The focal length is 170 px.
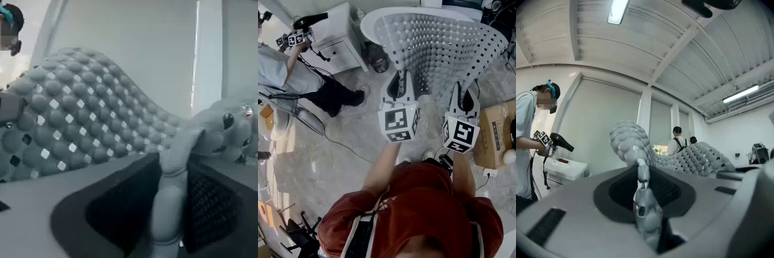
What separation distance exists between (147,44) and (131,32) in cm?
19.8

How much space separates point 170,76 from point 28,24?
1.502 m

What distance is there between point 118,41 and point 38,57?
31.11 inches

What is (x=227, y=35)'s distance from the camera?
1.268 meters

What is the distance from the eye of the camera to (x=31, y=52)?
1.473 m

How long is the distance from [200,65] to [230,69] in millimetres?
339

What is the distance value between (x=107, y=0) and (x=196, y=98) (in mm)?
1332

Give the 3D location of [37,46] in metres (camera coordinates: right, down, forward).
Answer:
(-0.907, -0.710, 1.491)

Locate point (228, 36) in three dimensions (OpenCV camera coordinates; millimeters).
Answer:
(921, -827, 1268)

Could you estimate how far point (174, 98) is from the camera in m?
1.437

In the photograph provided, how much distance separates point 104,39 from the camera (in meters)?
1.504

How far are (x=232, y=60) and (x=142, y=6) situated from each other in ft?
3.406

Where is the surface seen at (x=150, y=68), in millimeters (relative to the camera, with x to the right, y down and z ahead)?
(176, -521, 1450)

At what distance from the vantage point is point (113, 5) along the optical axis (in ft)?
4.775

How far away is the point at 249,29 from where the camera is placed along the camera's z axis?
1.211m

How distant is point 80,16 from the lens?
153.3cm

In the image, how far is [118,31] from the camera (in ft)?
4.829

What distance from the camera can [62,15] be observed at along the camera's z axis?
5.149 ft
